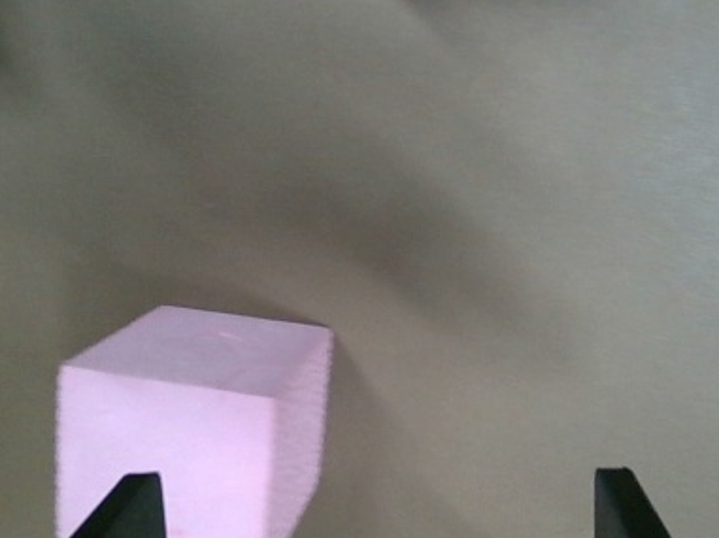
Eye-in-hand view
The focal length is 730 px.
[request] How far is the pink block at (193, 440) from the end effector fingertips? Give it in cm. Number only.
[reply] 6.7
